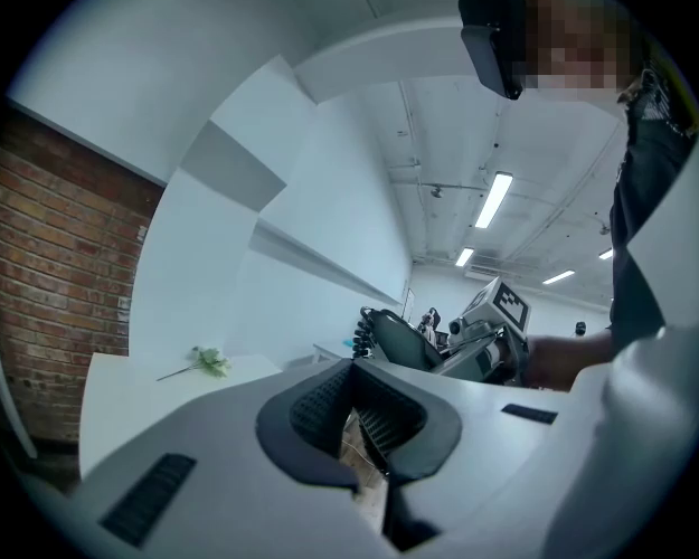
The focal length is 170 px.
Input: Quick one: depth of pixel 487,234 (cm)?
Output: Estimated at 311.5 cm.
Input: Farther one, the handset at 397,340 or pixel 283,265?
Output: Pixel 283,265, by depth.
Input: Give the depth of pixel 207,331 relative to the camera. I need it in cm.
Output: Depth: 59.2 cm.
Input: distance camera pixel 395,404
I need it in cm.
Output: 6.5 cm.
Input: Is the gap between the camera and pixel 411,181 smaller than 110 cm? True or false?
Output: False.
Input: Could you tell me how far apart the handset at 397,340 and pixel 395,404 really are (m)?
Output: Just about 0.113 m.
